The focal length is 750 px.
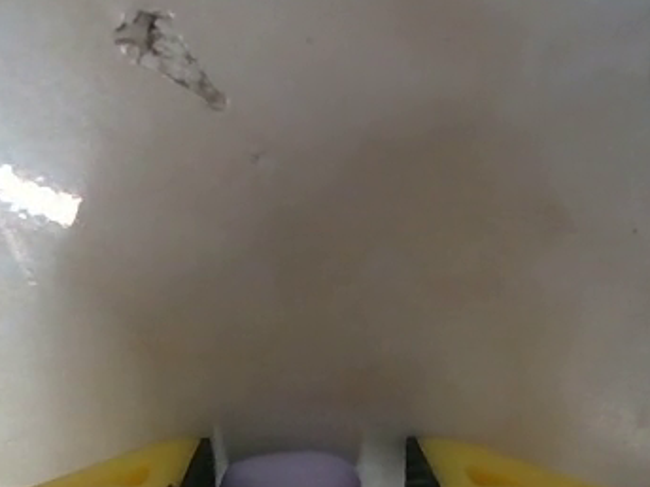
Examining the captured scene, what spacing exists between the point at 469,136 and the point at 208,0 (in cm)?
2.9

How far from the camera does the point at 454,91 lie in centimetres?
7.3

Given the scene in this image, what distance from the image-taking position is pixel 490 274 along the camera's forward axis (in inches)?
3.23

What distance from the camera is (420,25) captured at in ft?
0.231

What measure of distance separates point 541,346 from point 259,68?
45 millimetres

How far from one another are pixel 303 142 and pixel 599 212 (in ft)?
0.105

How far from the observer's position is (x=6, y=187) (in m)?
0.078

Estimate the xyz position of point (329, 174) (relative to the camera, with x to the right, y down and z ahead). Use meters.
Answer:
(0.000, -0.007, 0.077)

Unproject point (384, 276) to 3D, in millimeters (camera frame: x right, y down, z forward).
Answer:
(6, 4, 82)

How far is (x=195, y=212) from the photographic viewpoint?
7.9cm

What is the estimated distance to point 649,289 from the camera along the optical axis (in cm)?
8.3

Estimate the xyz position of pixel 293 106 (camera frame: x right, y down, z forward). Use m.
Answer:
(-0.003, -0.014, 0.074)

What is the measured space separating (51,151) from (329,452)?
0.048 metres

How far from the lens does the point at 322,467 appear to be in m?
0.091

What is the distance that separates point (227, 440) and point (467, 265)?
0.037 m

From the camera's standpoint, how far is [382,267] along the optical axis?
0.082 meters

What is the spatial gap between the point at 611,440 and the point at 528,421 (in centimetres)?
1.1

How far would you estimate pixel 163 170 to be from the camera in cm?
7.7
